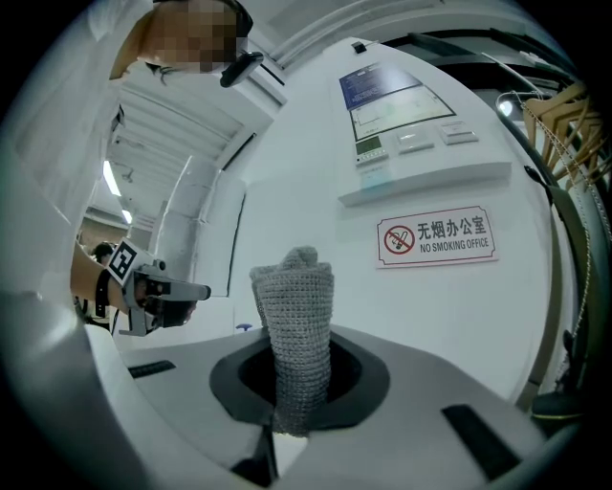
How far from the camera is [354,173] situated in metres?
0.343

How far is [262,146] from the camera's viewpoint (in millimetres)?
928

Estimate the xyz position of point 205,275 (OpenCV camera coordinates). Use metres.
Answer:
(-0.473, 0.134, 0.579)

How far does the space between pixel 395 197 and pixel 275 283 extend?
35.9 cm

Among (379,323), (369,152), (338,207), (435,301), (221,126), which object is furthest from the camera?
(221,126)

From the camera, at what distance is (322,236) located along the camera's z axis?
41.4 centimetres

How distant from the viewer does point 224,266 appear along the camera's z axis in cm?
65.8

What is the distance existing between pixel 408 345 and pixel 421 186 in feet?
1.111

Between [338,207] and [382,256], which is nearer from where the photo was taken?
[382,256]

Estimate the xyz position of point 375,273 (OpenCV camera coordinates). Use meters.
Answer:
(0.151, 0.060, 0.301)

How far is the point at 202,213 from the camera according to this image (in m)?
0.594

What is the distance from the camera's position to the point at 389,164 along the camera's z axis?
28.6cm

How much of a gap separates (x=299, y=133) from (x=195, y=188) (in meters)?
0.600

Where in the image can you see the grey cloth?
(296, 325)

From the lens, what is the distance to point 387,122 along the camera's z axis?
306 millimetres

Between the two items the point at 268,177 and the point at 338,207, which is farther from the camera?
the point at 268,177

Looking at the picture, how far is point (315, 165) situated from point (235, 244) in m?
0.555

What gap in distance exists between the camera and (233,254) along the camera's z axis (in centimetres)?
71.4
